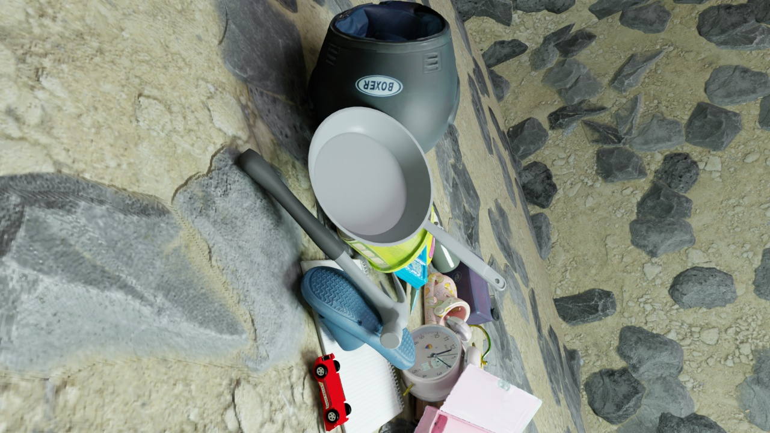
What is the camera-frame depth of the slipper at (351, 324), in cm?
75.7
